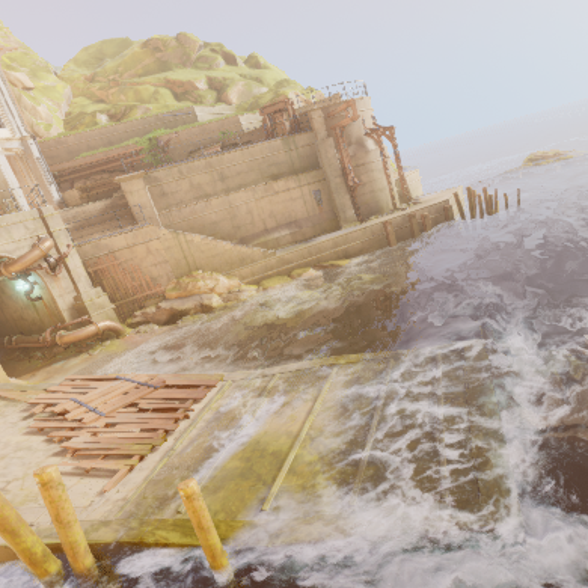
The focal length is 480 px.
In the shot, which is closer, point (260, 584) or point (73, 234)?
point (260, 584)

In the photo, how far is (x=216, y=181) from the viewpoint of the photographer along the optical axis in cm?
2878

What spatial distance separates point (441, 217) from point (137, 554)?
26383mm

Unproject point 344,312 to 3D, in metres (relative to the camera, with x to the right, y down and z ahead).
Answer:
(2.22, 0.88, 20.41)

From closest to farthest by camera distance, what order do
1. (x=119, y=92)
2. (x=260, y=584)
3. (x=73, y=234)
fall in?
(x=260, y=584) < (x=73, y=234) < (x=119, y=92)

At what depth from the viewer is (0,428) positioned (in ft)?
44.9

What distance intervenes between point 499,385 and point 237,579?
6786 millimetres

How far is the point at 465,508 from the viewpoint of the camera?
6771mm

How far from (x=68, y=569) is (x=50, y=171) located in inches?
1230

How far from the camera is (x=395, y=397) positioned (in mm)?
10889

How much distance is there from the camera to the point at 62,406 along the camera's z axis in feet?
45.5

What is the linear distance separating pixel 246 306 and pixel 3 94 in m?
20.0

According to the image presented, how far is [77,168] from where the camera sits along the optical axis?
1374 inches

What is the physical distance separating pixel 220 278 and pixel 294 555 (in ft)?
65.1

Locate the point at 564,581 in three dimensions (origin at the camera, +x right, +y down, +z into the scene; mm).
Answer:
(3756, 3990, 5897)

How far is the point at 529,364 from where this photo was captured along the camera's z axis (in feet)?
35.6

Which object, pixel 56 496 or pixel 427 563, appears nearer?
pixel 427 563

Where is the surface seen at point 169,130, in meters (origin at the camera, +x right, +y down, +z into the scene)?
(-8.25, -10.94, 35.98)

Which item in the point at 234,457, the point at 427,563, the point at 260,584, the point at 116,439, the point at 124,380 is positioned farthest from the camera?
the point at 124,380

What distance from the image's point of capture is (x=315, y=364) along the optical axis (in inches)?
546

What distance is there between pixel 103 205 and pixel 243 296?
31.7 feet

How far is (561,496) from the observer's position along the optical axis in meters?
7.07

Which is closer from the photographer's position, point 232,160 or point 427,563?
point 427,563
